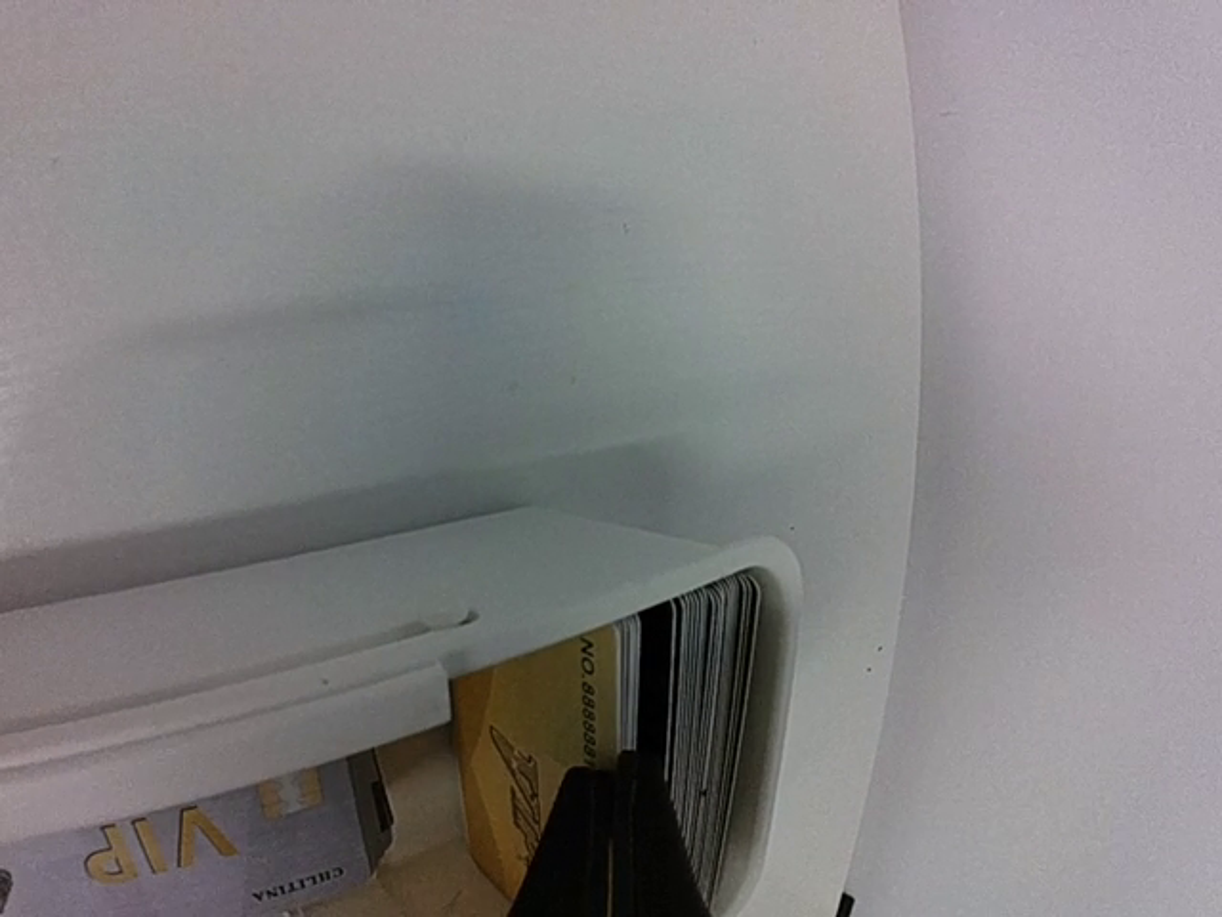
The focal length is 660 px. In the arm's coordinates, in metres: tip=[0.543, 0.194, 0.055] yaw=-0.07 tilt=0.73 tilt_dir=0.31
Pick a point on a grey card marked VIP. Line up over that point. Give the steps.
Grey card marked VIP: pixel (191, 851)
Spot straight below the gripper: (519, 737)
Offset right in the picture ≈ -0.061 m
Offset up in the picture ≈ -0.009 m
Picture right, in the arm's axes = (cos(yaw), sin(yaw)) = (cos(-0.07), sin(-0.07)) = (0.998, -0.070)
Picture up, in the arm's axes = (-sin(yaw), cos(yaw)) = (0.070, 0.998)
Move = offset right · picture right + offset up · picture up = -0.061 · (0.998, -0.070) + (-0.009) · (0.070, 0.998) = (-0.062, -0.005) m
Goal = tip + move = (0.543, 0.194) + (-0.062, -0.005) = (0.481, 0.189) m
Distance to move = √((-0.062)² + (-0.005)²) = 0.062 m
Lined up to begin with (within 0.02 m)? 0.062 ≥ 0.02, so no
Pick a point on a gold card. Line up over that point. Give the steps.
Gold card: pixel (526, 746)
Spot straight below the gripper: (519, 737)
Offset right in the picture ≈ -0.001 m
Offset up in the picture ≈ 0.000 m
Picture right, in the arm's axes = (cos(yaw), sin(yaw)) = (cos(-0.07), sin(-0.07)) = (0.998, -0.070)
Picture up, in the arm's axes = (-sin(yaw), cos(yaw)) = (0.070, 0.998)
Move = offset right · picture right + offset up · picture up = -0.001 · (0.998, -0.070) + 0.000 · (0.070, 0.998) = (-0.001, 0.000) m
Goal = tip + move = (0.543, 0.194) + (-0.001, 0.000) = (0.542, 0.194) m
Distance to move = √((-0.001)² + 0.000²) = 0.001 m
Lined up to begin with (within 0.02 m)? 0.001 < 0.02, so yes
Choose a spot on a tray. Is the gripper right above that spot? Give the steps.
Tray: pixel (478, 554)
Spot straight below the gripper: (519, 737)
Offset right in the picture ≈ 0.001 m
Offset up in the picture ≈ 0.032 m
Picture right, in the arm's axes = (cos(yaw), sin(yaw)) = (cos(-0.07), sin(-0.07)) = (0.998, -0.070)
Picture up, in the arm's axes = (-sin(yaw), cos(yaw)) = (0.070, 0.998)
Move = offset right · picture right + offset up · picture up = 0.001 · (0.998, -0.070) + 0.032 · (0.070, 0.998) = (0.003, 0.032) m
Goal = tip + move = (0.543, 0.194) + (0.003, 0.032) = (0.546, 0.226) m
Distance to move = √(0.003² + 0.032²) = 0.032 m
Lined up (within 0.02 m)? 0.032 ≥ 0.02, so no
